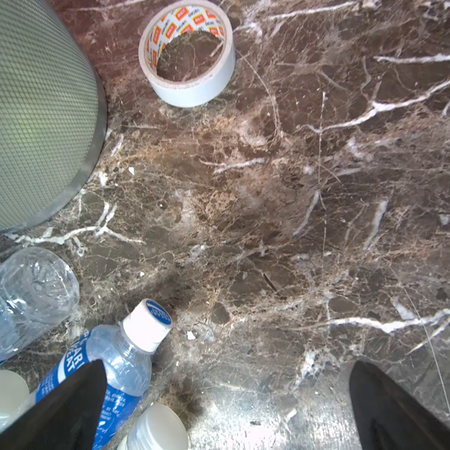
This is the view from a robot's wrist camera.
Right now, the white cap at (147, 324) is 9.8 centimetres from the gripper tips.
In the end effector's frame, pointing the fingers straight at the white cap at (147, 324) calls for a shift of 5.3 centimetres to the left and 4.5 centimetres down.
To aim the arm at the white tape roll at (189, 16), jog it 3.2 centimetres to the left and 15.4 centimetres up.
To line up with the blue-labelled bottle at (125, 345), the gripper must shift left.
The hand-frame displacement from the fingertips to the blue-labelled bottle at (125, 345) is 6.8 centimetres to the left, 5.8 centimetres down and 6.3 centimetres forward.
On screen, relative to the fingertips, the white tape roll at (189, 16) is higher.
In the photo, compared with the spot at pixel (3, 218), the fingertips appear lower.
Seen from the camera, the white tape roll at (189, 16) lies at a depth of 25.1 centimetres.
